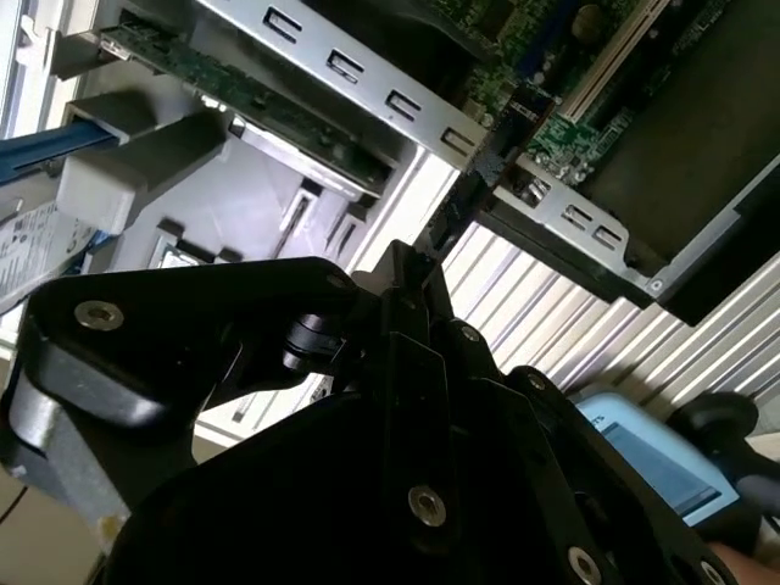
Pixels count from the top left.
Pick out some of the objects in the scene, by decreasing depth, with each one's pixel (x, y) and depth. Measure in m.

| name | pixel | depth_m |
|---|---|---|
| light blue handheld device | [687, 480] | 0.445 |
| green circuit board | [569, 151] | 0.321 |
| green circuit board | [524, 38] | 0.288 |
| green motherboard | [551, 45] | 0.288 |
| green circuit board | [241, 94] | 0.263 |

